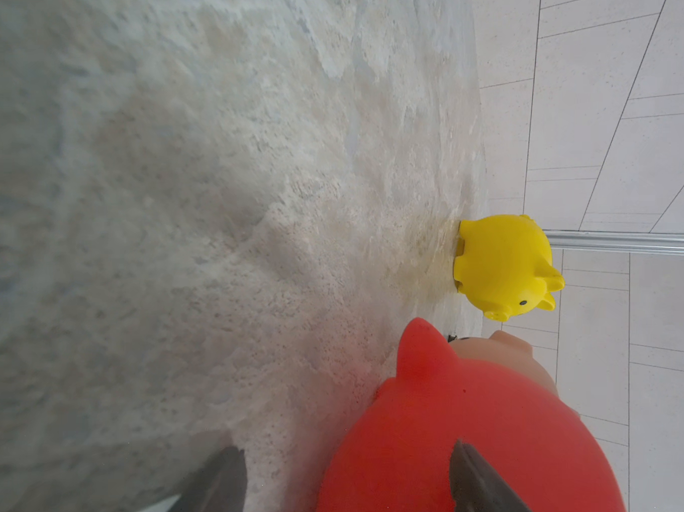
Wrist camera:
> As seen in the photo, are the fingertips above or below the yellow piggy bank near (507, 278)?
below
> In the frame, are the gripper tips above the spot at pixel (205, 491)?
yes
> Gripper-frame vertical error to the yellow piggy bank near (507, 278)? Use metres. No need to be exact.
down by 0.09 metres
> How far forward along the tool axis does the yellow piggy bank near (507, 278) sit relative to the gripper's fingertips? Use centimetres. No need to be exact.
25 centimetres
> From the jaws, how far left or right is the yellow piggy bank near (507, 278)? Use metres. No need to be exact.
right by 0.17 metres
